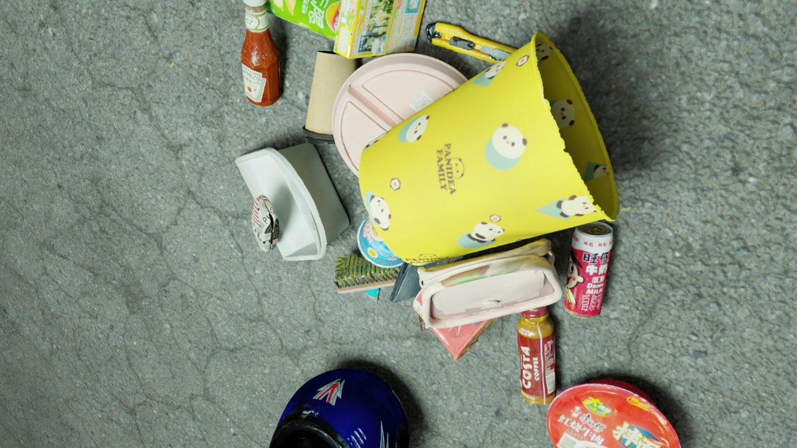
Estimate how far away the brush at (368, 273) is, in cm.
99.0
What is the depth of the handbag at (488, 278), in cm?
72.2
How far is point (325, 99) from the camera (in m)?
0.842
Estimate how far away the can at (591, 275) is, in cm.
80.7
